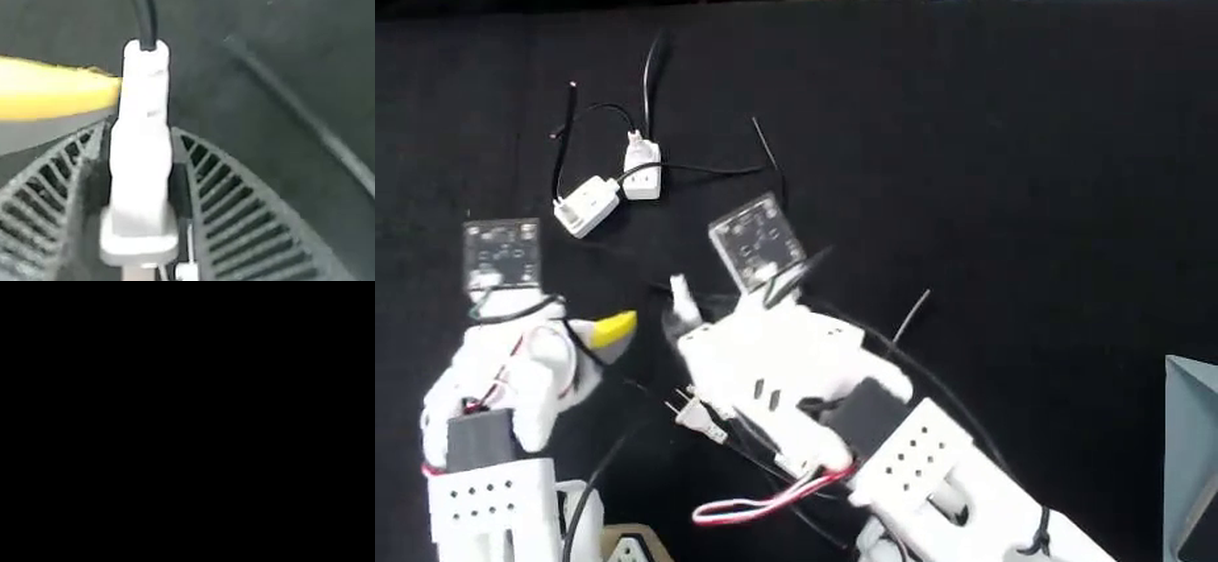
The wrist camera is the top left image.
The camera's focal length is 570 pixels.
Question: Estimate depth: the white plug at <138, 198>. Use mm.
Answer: 119 millimeters

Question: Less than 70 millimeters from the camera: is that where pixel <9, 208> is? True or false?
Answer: false

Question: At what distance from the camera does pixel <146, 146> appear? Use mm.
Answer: 118 millimeters

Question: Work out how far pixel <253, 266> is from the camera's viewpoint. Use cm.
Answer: 9.5 centimeters

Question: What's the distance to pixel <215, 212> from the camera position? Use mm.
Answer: 107 millimeters

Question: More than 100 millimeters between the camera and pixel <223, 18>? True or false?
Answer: true

